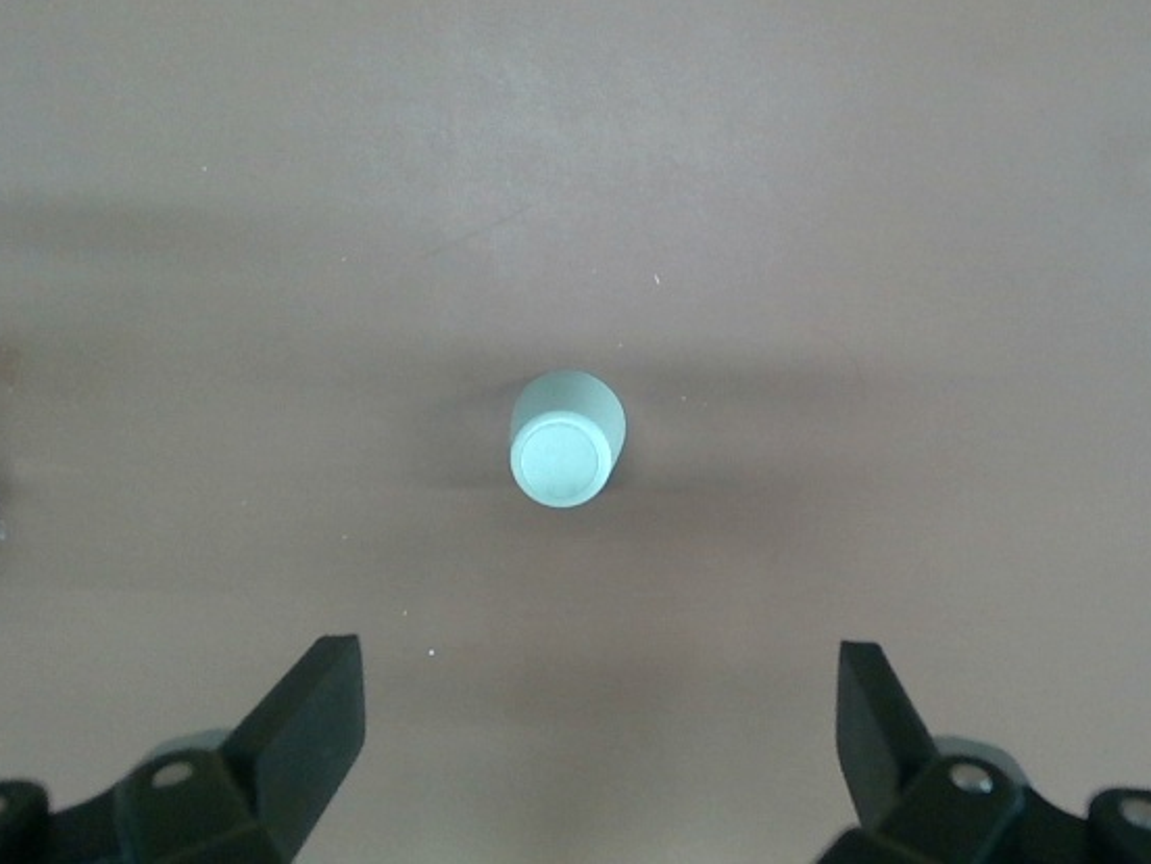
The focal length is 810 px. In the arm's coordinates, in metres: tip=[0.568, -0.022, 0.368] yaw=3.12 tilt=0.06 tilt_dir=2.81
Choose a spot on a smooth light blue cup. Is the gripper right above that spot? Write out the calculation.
Smooth light blue cup: at (566, 414)
Spot straight below the gripper: (609, 384)
Error right in the image ≈ -0.024 m
Error up in the image ≈ -0.004 m
Image right, in the arm's axes = (cos(yaw), sin(yaw)) = (cos(3.12), sin(3.12)) = (-1.000, 0.022)
Image up, in the arm's axes = (-sin(yaw), cos(yaw)) = (-0.022, -1.000)
Move = error right × image right + error up × image up = -0.024 × (-1.000, 0.022) + (-0.004) × (-0.022, -1.000) = (0.024, 0.003) m
Target = tip + move = (0.568, -0.022) + (0.024, 0.003) = (0.592, -0.019) m
Distance to move = √(0.024² + 0.003²) = 0.024 m
Lined up (within 0.02 m)? 0.024 ≥ 0.02, so no
